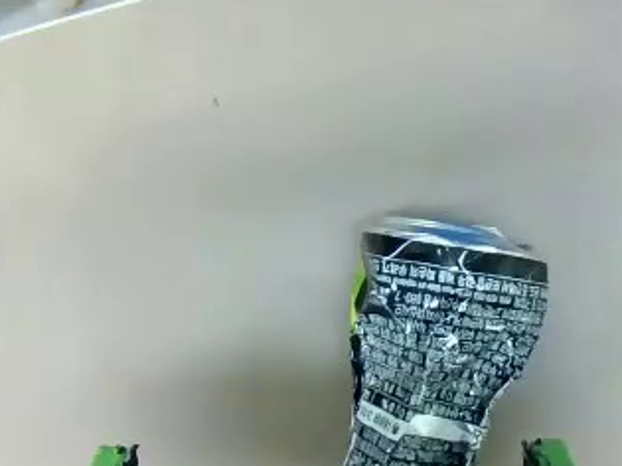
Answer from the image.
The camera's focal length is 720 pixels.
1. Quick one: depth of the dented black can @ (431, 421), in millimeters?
193 mm
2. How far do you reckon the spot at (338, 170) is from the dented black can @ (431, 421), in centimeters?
9.3 cm
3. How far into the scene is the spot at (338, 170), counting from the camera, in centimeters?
24.4 cm
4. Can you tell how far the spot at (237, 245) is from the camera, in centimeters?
24.7 cm
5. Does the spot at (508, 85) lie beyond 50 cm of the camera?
no
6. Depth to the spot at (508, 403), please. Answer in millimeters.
232 mm
